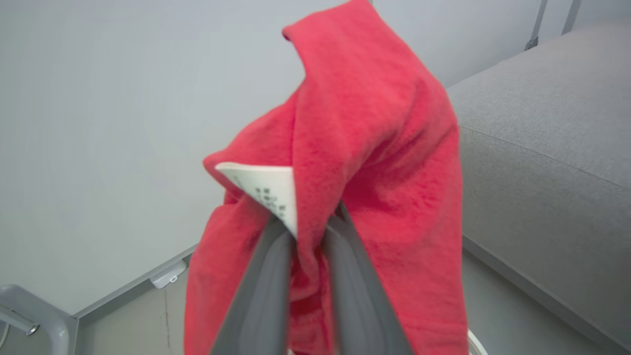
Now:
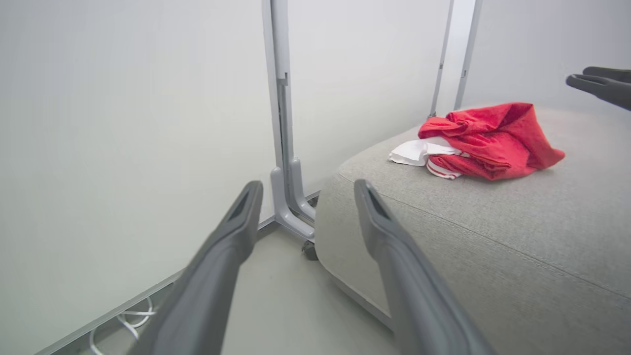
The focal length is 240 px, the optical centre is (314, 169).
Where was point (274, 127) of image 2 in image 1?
hidden
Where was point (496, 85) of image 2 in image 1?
[620, 0]
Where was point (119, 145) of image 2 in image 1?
[241, 96]
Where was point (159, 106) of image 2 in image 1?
[266, 60]
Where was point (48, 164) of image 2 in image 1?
[199, 113]
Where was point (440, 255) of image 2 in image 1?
[521, 181]
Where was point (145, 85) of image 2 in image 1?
[256, 43]
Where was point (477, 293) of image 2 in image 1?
[553, 214]
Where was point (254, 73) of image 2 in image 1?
hidden
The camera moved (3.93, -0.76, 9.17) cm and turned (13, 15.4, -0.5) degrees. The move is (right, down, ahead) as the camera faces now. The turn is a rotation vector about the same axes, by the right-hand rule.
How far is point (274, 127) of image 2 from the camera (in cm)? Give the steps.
In image 1: hidden, so can't triangulate
Depth ~ 67.1 cm
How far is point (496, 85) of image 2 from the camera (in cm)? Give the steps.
In image 1: (620, 0)
Lens distortion: too large to triangulate
Depth ~ 108.3 cm
